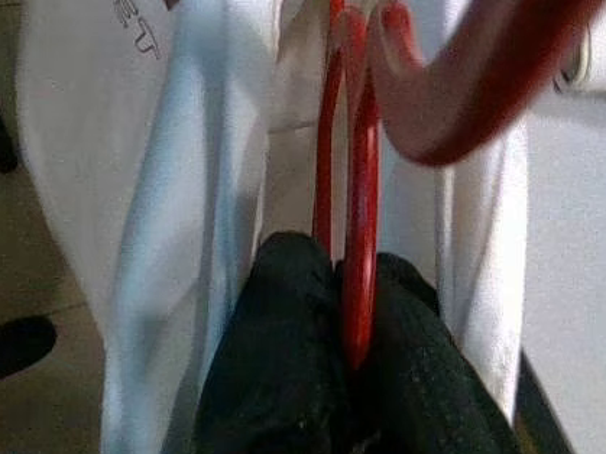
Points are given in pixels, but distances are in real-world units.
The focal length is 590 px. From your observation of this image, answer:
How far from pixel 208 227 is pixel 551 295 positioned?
154mm

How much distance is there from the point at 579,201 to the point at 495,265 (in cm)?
15.3

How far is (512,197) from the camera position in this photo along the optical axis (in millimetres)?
91

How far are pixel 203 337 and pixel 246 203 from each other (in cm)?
2.0

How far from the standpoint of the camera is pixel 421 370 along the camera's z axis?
0.207 feet

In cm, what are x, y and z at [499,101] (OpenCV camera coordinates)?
(1.7, -1.1, 5.1)

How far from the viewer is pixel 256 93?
92 millimetres

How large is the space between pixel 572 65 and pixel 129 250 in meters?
0.211

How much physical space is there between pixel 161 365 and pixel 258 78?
0.047 m

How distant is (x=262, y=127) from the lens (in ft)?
0.301

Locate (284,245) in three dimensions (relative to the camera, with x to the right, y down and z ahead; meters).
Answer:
(-0.003, 0.003, 0.088)

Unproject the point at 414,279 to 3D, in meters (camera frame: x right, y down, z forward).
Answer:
(0.016, 0.007, 0.083)

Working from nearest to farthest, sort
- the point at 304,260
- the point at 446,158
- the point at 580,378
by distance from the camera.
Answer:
the point at 446,158, the point at 304,260, the point at 580,378

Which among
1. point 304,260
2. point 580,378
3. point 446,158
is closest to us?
point 446,158

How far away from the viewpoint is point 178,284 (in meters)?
0.081

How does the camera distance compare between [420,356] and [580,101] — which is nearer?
[420,356]

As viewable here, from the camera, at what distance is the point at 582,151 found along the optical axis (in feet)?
0.763

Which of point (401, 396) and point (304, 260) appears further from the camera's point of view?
point (304, 260)

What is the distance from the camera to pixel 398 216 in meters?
0.097

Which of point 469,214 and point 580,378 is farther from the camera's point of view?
point 580,378

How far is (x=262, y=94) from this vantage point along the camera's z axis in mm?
93

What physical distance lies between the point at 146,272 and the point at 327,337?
0.097 ft

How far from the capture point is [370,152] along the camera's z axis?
0.074m
